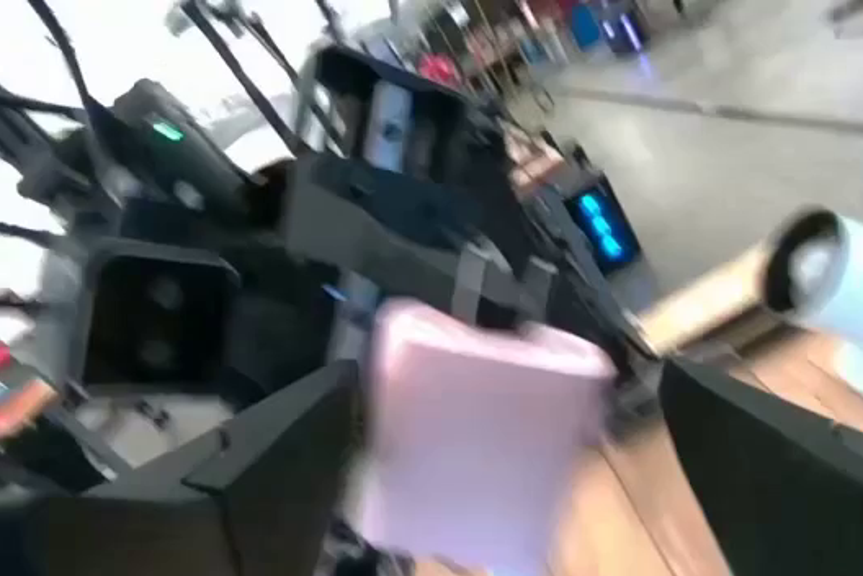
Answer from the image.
how far the block at pixel (484, 427) from gripper fingers
I need it in m.
Distance is 0.014 metres.
